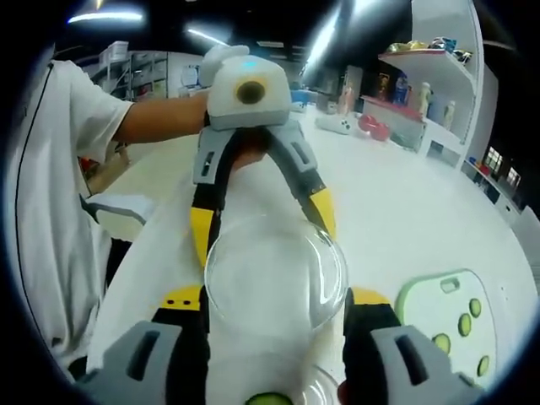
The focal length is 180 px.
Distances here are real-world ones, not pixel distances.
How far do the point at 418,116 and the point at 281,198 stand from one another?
2.398 feet

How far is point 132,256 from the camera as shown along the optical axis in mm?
134

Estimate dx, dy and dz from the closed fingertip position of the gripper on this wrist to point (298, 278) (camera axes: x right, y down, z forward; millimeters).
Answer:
(3, 3, 1)

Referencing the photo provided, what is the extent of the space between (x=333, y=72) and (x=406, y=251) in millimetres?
6954

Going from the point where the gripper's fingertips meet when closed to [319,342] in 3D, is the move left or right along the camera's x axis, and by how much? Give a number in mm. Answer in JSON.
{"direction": "right", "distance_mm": 18}

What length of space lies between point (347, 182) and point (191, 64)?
21.498 ft

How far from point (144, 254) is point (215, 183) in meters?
0.11

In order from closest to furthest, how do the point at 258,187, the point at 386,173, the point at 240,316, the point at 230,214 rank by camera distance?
the point at 240,316
the point at 230,214
the point at 258,187
the point at 386,173

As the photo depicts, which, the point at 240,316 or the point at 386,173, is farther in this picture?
the point at 386,173

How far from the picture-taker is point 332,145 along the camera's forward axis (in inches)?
16.88

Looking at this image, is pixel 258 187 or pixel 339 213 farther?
pixel 258 187

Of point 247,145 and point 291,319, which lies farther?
point 247,145

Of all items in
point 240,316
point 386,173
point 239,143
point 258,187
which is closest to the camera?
point 240,316

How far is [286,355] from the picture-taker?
88mm

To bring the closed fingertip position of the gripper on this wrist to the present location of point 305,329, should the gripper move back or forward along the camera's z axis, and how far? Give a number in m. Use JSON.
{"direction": "back", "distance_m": 0.028}

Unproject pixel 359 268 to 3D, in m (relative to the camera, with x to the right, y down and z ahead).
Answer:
(0.079, 0.065, 0.154)

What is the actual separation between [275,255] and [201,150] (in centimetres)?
11.5

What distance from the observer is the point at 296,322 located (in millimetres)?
103

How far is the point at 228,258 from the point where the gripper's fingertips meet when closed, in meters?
0.06

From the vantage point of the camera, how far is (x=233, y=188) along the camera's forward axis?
24.1 centimetres

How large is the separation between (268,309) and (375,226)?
0.549ft

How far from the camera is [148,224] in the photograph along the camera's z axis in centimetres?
17.2

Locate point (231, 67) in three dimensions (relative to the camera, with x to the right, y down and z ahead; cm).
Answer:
(-3.7, -10.6, 10.6)

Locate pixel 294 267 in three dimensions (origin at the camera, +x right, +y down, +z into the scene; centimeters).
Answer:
(1.3, 5.1, 13.6)

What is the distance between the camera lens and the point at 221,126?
0.478 ft

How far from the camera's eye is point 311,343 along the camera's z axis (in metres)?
0.10

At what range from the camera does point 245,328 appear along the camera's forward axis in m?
0.10
